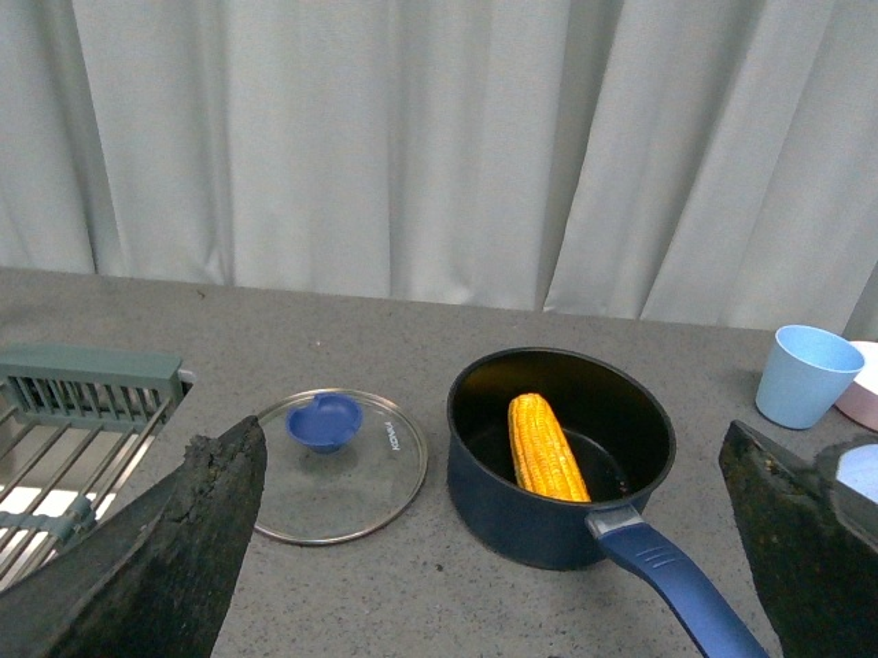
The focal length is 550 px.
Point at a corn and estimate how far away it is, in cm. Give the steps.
Location: (546, 472)
Edge pixels: (514, 463), (567, 443)
Span in the image = √((567 − 514)² + (463 − 443)²) = 57 px
Physical span ≈ 4.3 cm
Distance = focal length × physical span / span in the image = 550 × 4.3 / 57 = 41.5 cm
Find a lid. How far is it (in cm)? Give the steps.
Location: (346, 469)
Edge pixels: (340, 541), (344, 389)
Span in the image = √((344 − 340)² + (541 − 389)²) = 152 px
Physical span ≈ 12.4 cm
Distance = focal length × physical span / span in the image = 550 × 12.4 / 152 = 44.9 cm
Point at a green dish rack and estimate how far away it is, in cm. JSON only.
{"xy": [74, 400], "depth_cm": 59.9}
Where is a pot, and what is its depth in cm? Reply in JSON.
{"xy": [618, 425], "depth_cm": 48.0}
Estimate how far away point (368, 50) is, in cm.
55.5
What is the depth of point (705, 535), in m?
0.439
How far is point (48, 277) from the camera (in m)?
0.720
